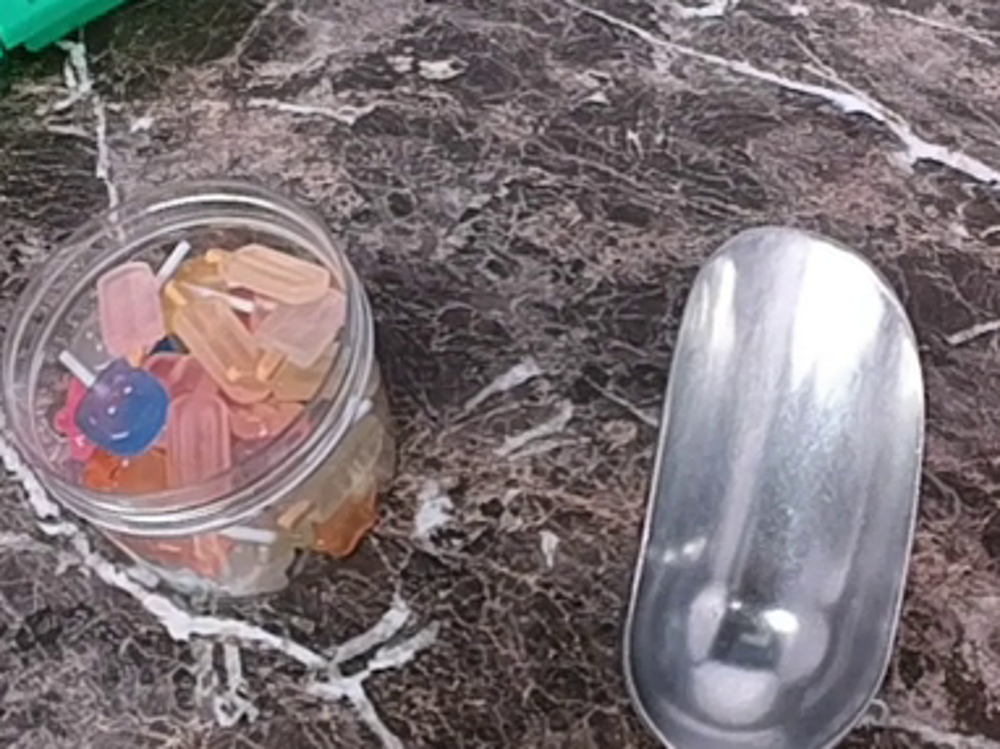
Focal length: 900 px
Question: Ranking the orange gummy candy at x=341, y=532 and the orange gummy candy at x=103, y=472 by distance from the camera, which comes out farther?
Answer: orange gummy candy at x=341, y=532

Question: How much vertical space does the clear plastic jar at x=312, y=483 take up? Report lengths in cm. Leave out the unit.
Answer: 6.1

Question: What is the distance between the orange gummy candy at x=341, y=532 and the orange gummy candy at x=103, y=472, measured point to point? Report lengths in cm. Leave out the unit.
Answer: 5.9

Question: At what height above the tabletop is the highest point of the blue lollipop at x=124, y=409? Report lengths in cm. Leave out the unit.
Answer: 5.2

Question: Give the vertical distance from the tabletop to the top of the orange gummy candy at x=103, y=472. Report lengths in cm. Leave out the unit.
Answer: 5.4

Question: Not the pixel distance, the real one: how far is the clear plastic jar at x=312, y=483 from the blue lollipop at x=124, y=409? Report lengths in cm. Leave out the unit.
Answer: 4.5

